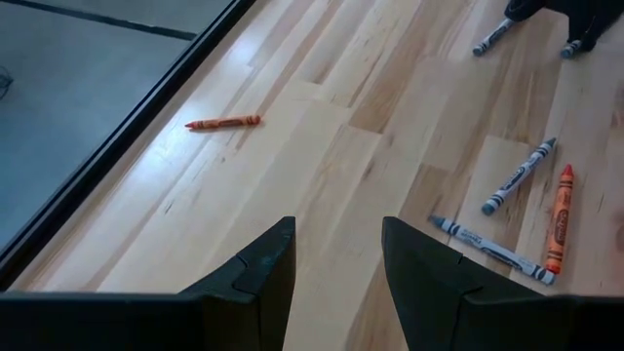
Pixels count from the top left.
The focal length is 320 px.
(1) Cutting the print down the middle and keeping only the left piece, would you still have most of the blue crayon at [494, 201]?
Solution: no
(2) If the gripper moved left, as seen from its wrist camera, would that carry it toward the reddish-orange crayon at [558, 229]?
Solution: no
